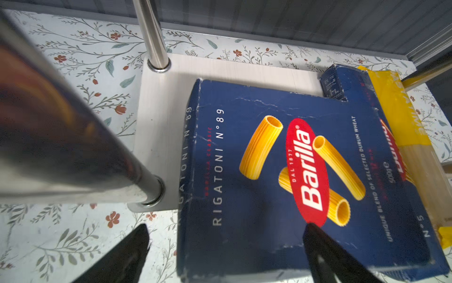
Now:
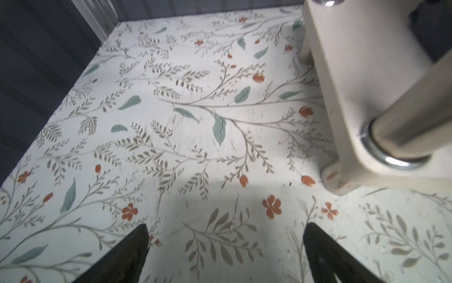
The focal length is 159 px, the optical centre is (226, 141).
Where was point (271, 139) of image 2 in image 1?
hidden
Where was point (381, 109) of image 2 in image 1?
[152, 169]
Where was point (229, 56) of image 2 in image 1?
[95, 82]
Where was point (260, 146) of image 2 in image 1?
hidden
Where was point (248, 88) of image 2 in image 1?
[109, 119]
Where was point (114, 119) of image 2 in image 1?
out of view
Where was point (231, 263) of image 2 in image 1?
[76, 263]
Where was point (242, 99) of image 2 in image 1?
hidden
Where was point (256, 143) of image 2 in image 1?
hidden
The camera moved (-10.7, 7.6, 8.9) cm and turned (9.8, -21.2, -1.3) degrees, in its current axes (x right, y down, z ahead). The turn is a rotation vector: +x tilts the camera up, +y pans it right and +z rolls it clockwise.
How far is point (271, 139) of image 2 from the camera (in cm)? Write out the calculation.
Match in image 1: hidden, so can't triangulate
Depth by eye ≈ 16.6 cm
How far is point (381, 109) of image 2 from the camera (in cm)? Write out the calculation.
Match in image 1: (152, 169)
Lens distortion: small
With the camera's turn undone = (152, 169) rotated by (-9.8, 21.2, 1.3) degrees = (213, 193)
Parallax in x = 213 − 381 = -168 px
Pixels from centre = 213 − 226 = -13 px
Depth = (focal length × move right − pixels from centre × move ahead) ÷ parallax = (159 × (-10.7) − (-13) × 8.9) ÷ (-168) = (-1701.3 − (-115.7)) ÷ (-168) = -1585.6 ÷ (-168) = 9.4 cm
